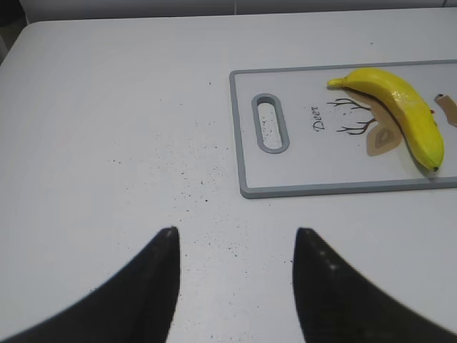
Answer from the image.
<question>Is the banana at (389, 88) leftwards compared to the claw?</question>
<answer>No</answer>
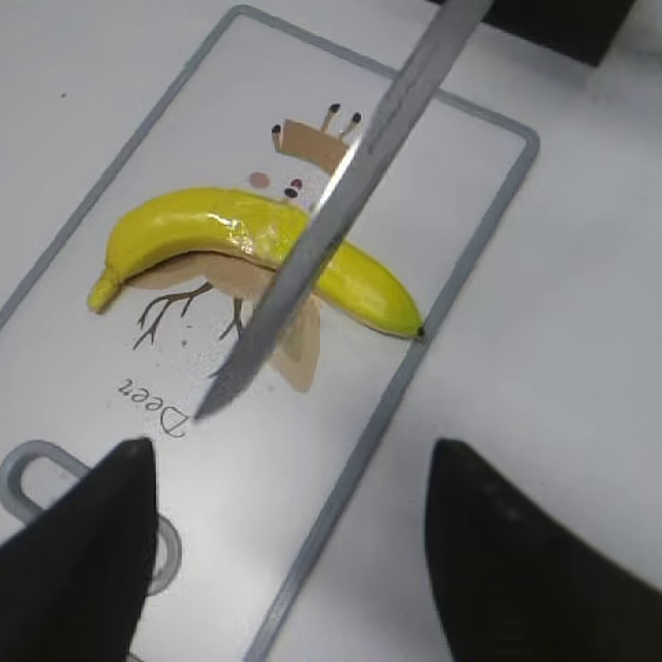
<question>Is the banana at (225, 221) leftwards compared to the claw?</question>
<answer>Yes</answer>
